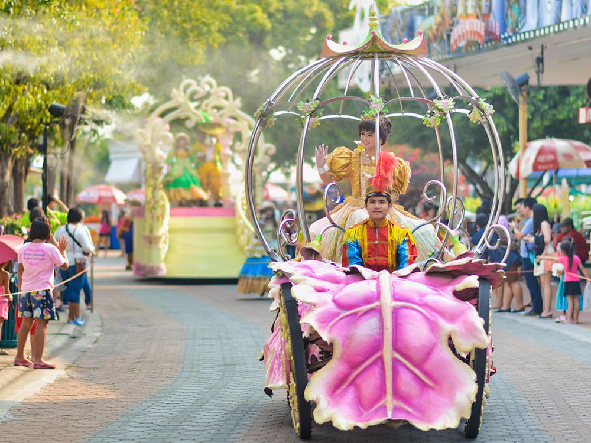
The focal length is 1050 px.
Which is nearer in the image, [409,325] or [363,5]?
[409,325]

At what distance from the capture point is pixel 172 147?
2275cm

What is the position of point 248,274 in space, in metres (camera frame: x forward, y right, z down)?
(18.32, -0.82, 0.93)

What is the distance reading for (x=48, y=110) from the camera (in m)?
16.6

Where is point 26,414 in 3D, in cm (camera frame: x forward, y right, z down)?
(743, -189, 136)

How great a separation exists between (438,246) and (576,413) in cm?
164

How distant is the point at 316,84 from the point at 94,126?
278 inches

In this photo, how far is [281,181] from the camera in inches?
2218

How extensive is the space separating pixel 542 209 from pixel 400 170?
7.73 meters

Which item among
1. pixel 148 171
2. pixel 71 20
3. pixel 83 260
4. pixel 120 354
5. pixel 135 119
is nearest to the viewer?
pixel 120 354

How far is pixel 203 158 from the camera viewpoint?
932 inches

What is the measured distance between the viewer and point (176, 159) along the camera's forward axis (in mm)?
23125

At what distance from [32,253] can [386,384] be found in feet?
16.3

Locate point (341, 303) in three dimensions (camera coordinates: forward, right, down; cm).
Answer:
(598, 26, 47)

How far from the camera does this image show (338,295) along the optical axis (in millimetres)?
6035

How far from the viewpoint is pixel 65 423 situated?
23.1 ft

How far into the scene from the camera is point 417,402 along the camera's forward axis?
224 inches

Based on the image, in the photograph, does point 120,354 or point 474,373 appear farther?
point 120,354

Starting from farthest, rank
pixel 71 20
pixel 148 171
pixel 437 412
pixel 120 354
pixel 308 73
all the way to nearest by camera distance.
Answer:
pixel 148 171 > pixel 71 20 > pixel 120 354 > pixel 308 73 > pixel 437 412

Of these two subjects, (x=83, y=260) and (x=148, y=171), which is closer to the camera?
(x=83, y=260)

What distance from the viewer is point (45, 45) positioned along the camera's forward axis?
51.8 ft

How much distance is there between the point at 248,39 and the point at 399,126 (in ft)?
27.2

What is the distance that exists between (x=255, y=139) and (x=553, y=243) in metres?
9.15
